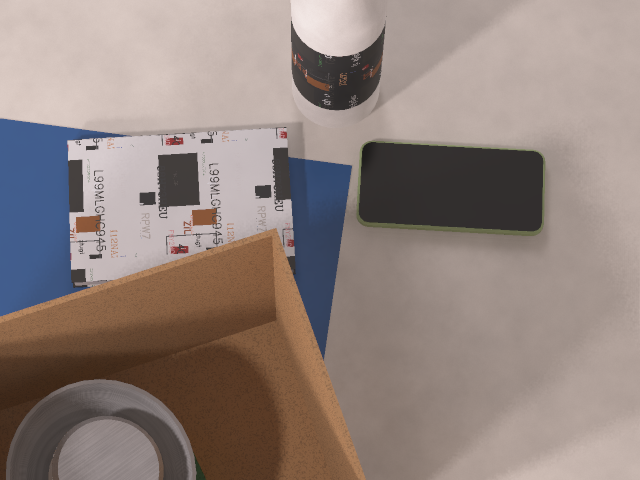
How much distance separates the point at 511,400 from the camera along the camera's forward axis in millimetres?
1587

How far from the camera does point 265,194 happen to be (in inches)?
64.08

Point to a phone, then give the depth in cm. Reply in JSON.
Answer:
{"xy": [451, 188], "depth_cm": 163.8}

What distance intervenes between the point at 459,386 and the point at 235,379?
0.18m

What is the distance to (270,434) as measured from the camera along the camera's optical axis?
1.57m

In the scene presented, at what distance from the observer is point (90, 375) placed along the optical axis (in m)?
1.57

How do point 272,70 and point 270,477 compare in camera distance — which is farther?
point 272,70

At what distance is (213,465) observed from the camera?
61.58 inches

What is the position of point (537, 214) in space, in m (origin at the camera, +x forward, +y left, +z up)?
(1.631, -0.184, 0.022)

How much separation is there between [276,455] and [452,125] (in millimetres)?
327

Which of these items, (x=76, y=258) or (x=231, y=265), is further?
(x=76, y=258)

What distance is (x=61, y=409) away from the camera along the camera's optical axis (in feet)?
4.87

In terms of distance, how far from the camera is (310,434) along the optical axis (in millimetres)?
1573

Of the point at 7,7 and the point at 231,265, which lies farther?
the point at 7,7

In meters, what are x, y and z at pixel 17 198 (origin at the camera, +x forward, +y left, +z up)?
(1.640, 0.257, 0.035)

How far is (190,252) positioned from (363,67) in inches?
8.42

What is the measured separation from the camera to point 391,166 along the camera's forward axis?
1.64 meters

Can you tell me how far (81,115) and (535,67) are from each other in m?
0.40
